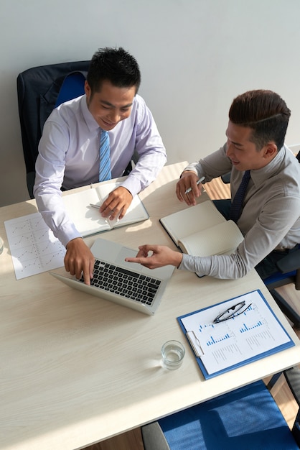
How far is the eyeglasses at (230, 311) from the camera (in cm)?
119.7
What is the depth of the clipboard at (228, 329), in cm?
115.0
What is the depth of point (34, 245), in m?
1.396
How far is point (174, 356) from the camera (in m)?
1.114
